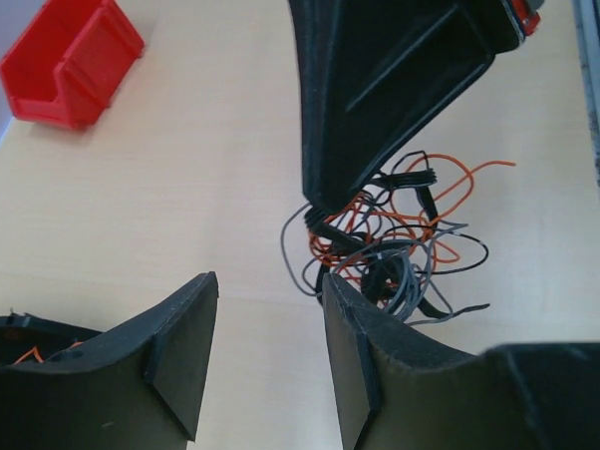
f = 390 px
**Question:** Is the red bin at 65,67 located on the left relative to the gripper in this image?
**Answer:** Yes

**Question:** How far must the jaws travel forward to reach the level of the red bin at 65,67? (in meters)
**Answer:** Around 0.352 m

